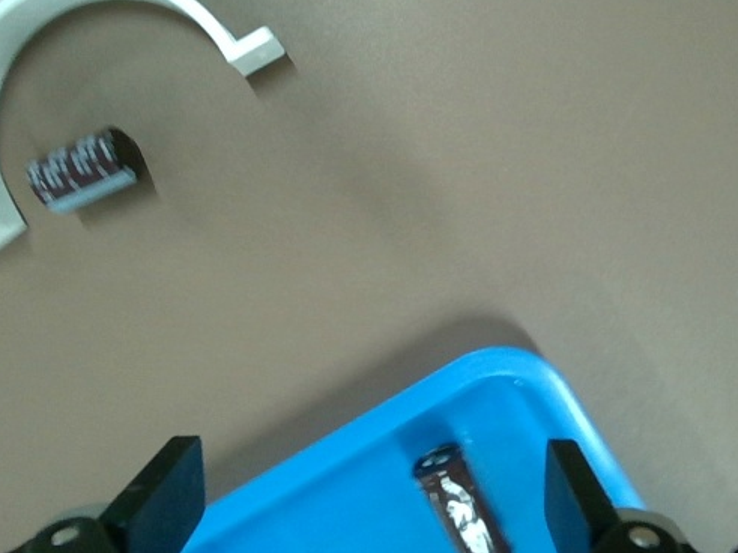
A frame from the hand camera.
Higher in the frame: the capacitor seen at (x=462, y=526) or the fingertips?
the fingertips
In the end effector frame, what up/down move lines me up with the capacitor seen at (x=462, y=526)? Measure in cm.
down by 8
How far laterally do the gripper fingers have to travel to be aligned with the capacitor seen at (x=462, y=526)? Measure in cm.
right by 4
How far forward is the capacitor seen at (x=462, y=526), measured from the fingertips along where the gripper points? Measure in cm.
12
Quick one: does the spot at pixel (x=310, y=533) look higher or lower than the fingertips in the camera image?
lower
